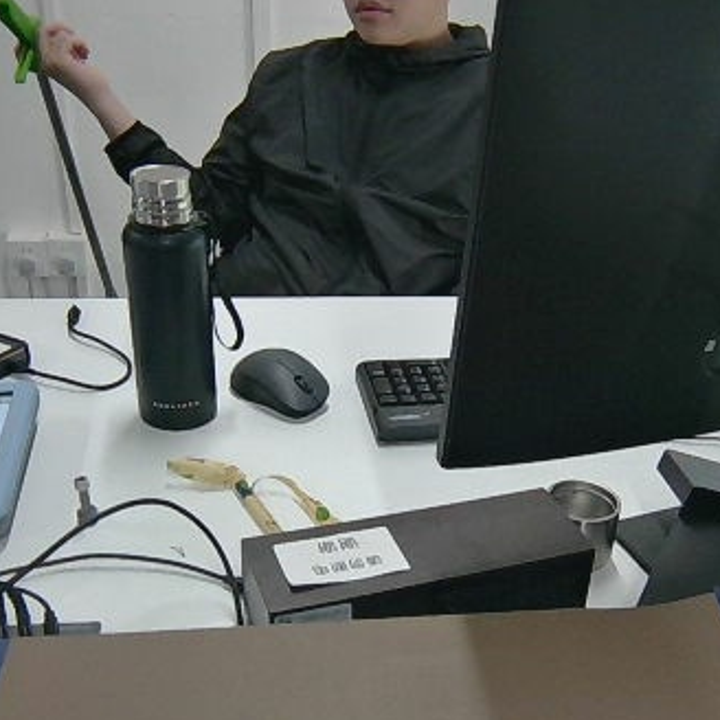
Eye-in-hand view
Does hugging the left side of the frame give less or more clearance from the black bottle at (163, 238) than hugging the right side?
Answer:
Less
After a horizontal mirror of the image, is the black bottle at (163, 238) found to the left or right of the monitor at (714, 113)?
Answer:
Right
